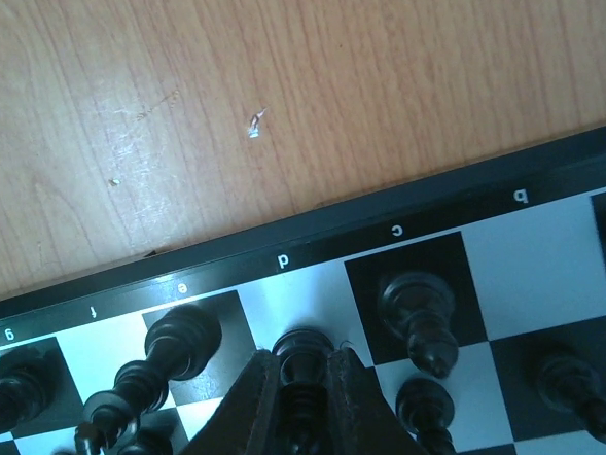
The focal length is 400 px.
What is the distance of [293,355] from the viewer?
0.106 metres

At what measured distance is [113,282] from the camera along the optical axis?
0.120 meters

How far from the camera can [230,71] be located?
4.77 inches

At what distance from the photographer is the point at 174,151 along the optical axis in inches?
5.03

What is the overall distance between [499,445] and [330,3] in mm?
134

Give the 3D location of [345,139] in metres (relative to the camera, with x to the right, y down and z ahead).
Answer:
(0.013, -0.026, 0.120)

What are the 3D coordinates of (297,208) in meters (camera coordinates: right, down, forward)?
(-0.002, -0.006, 0.126)

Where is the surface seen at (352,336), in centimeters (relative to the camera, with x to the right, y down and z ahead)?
(1.4, 3.0, 11.3)

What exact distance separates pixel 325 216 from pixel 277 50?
0.052 meters

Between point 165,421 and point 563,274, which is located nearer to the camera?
point 563,274

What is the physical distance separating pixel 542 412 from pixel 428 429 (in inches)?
1.37

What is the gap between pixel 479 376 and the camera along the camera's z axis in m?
0.111

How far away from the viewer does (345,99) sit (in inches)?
4.66

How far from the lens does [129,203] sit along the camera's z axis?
0.436ft

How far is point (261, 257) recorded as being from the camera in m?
0.113

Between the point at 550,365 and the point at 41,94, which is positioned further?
the point at 41,94

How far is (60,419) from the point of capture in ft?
0.433

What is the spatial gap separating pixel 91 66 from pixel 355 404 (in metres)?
0.126

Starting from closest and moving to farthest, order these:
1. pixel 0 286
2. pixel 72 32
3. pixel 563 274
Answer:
pixel 563 274 < pixel 72 32 < pixel 0 286

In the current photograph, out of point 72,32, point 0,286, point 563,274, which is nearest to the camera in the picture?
point 563,274

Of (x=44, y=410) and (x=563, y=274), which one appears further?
(x=44, y=410)

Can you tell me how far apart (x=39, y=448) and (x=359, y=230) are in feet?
0.432

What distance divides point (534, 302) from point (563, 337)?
0.041 feet
